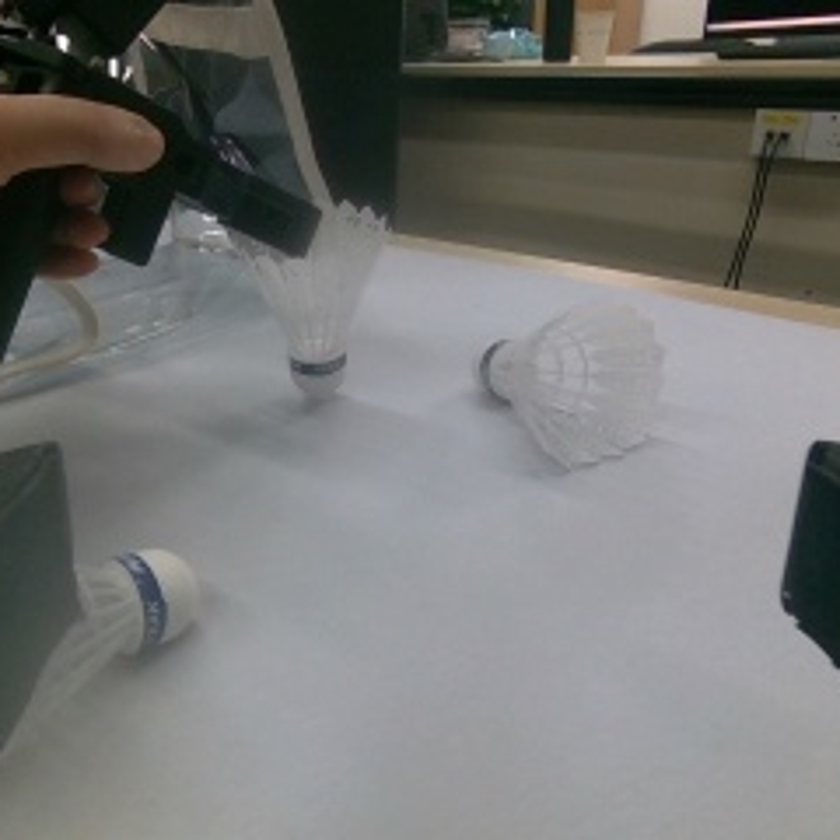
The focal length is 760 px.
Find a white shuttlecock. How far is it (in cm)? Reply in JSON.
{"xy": [603, 393], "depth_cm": 30.7}
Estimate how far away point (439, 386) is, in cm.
35.1
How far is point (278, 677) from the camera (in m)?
0.200
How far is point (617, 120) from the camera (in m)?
1.521
